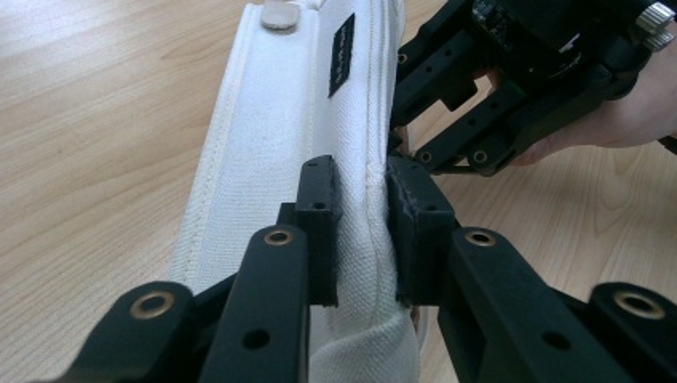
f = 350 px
Ranking the spot at pixel (x=342, y=324) and the white canvas pouch at (x=288, y=144) by distance from the camera, which comes out farther?
A) the white canvas pouch at (x=288, y=144)
B) the spot at pixel (x=342, y=324)
A)
Roughly how far is the spot at pixel (x=96, y=294) from the white canvas pouch at (x=288, y=144) in the actual scene?
A) 25cm
B) 8cm
C) 11cm
D) 17cm
C)
Looking at this photo, what's the depth of the spot at pixel (x=441, y=42)?
A) 9cm
B) 16cm
B)
Give me the range from the camera to the spot at pixel (x=79, y=316).
A) 30cm
B) 15cm
C) 62cm
D) 129cm
B)
Camera-to-spot at pixel (x=347, y=359) range?
A) 37cm
B) 18cm
C) 9cm
C)
How far away does the spot at pixel (x=96, y=294) sit from the point where this was shot?
A) 15cm
B) 31cm
A)
Quick one: depth of the spot at pixel (x=203, y=98)?
A) 21cm
B) 11cm
A)
Could you tell me how far apart the spot at pixel (x=203, y=98) and the spot at pixel (x=347, y=359) really are?
A) 12cm
B) 42cm
C) 18cm
D) 28cm
C)
